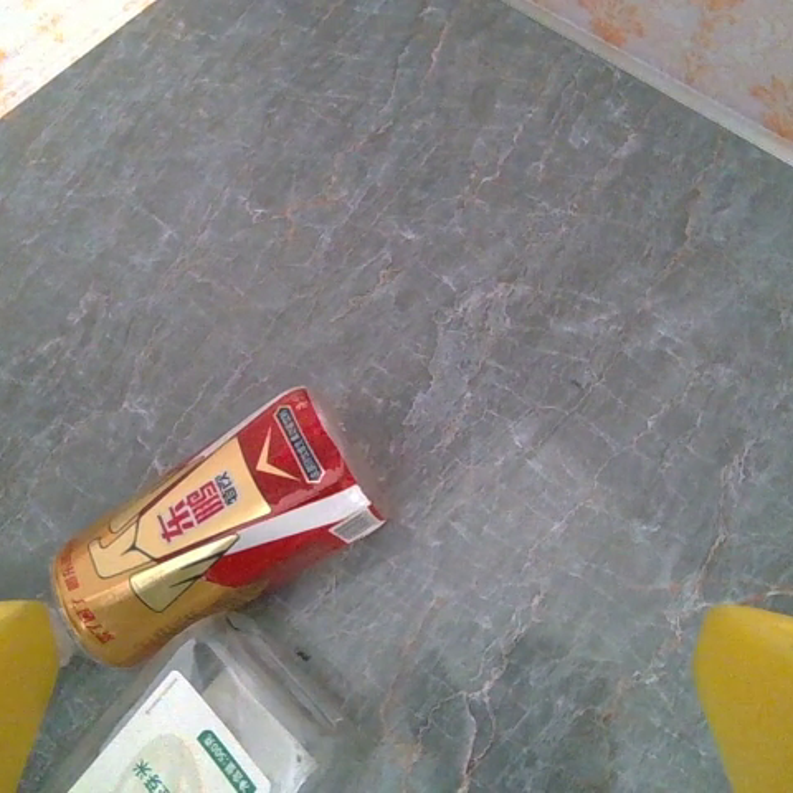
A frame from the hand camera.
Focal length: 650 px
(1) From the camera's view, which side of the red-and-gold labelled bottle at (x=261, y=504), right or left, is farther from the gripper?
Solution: left
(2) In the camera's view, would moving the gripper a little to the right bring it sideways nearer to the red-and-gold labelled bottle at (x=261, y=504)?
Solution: no
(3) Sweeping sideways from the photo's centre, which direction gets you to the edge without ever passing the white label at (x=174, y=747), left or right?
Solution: right
